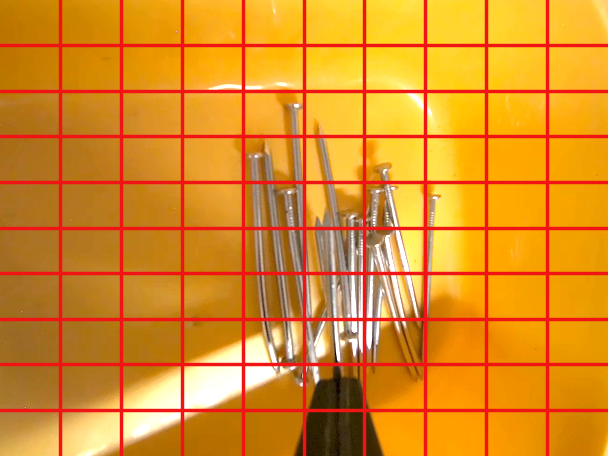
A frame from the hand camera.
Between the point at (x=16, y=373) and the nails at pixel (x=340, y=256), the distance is 10 cm.
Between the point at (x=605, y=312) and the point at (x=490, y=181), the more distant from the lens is the point at (x=490, y=181).
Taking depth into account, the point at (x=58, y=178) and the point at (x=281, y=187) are 6 cm apart.
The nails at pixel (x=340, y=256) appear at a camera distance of 12 cm.
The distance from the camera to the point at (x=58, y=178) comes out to 9 cm.
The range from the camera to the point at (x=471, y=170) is 12 cm.
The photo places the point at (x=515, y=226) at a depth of 11 cm.
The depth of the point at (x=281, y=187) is 11 cm.
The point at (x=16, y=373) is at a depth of 10 cm.
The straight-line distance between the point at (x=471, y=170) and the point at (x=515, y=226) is 3 cm.
